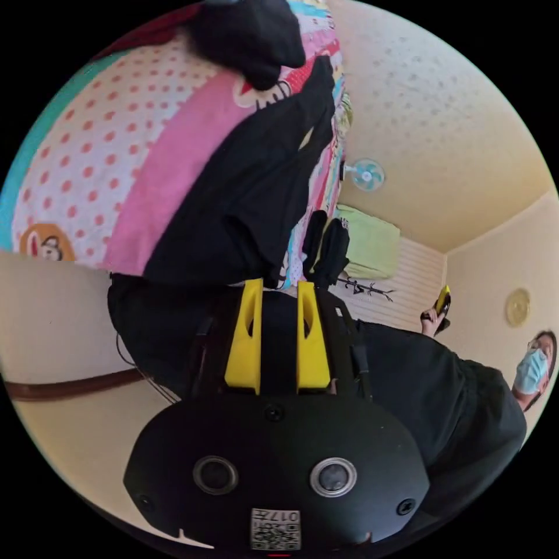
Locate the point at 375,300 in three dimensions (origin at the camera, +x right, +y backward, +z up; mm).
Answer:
(1574, -2507, -253)

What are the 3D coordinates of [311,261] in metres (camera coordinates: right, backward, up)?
(0.137, -0.784, 0.120)

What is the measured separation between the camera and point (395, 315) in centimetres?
243.0

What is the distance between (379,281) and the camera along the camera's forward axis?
2.507 meters

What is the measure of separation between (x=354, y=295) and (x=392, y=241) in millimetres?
1119

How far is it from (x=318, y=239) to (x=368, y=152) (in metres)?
1.497

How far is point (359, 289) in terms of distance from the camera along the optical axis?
256.3 centimetres

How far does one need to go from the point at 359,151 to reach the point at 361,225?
124.6 centimetres

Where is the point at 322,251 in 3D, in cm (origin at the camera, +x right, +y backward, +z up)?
(19.1, -77.2, 16.8)

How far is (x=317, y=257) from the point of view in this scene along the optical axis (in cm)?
78.8

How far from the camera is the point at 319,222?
2.605ft

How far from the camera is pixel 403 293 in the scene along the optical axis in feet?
7.919

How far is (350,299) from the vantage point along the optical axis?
259.7 centimetres

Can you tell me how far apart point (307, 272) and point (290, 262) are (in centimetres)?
17.3

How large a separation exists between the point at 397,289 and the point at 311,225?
8.218 ft

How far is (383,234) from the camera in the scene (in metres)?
2.312

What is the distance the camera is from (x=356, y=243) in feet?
7.821
